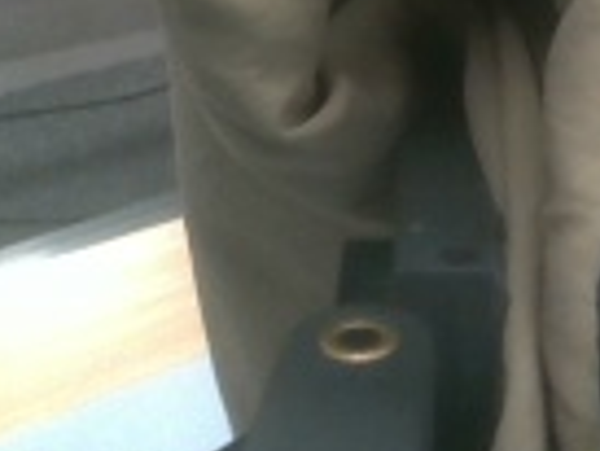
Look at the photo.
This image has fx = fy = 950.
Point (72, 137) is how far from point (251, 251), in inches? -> approx. 58.2 in
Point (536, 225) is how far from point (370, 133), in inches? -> approx. 1.1 in
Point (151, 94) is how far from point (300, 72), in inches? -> approx. 63.8 in
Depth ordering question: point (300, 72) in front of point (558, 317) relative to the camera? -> no
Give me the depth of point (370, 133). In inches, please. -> approx. 4.3 in
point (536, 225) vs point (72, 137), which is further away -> point (72, 137)
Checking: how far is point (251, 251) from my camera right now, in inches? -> approx. 5.5 in
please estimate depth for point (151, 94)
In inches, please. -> approx. 66.5 in
